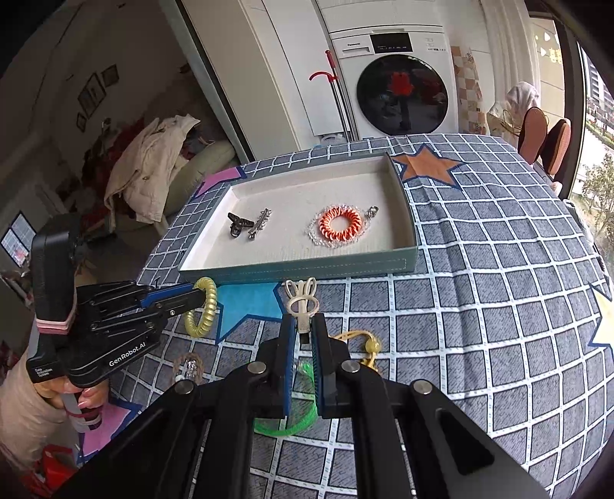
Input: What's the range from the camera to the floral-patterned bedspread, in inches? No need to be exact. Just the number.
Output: No floral-patterned bedspread in view.
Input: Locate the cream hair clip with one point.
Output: x=303, y=298
